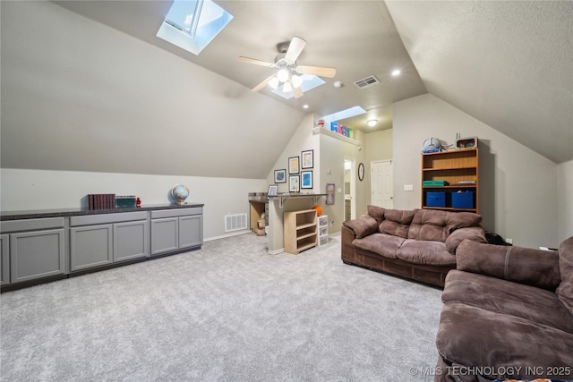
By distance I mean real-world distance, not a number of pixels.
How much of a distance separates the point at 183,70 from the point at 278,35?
159 cm

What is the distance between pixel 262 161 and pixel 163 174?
2400 mm

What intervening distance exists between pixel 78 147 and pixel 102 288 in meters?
2.18

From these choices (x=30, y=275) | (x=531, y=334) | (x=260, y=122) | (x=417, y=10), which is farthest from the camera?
(x=260, y=122)

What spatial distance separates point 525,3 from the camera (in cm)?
119

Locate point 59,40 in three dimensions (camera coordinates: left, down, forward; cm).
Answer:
(251, -167, 228)

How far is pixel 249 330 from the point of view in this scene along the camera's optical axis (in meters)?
1.73

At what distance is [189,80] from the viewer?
10.7ft

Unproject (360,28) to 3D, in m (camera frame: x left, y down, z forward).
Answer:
(-0.85, -1.87, 2.37)

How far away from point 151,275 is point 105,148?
2212mm

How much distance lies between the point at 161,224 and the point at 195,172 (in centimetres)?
151

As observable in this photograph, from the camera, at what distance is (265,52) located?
2.85 m

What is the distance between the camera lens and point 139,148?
3633 millimetres

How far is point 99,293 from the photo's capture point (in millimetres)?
2346

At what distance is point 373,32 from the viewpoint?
243cm

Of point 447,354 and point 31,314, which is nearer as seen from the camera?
point 447,354

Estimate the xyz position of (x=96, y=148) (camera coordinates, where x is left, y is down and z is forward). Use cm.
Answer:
(302, -68, 327)

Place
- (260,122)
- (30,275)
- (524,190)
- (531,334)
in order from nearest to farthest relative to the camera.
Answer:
(531,334), (30,275), (524,190), (260,122)

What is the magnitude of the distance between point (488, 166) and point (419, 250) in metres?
2.30

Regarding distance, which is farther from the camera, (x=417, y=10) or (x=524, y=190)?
(x=524, y=190)

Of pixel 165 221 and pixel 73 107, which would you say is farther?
pixel 165 221

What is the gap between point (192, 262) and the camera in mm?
3367

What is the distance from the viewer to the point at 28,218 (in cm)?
249
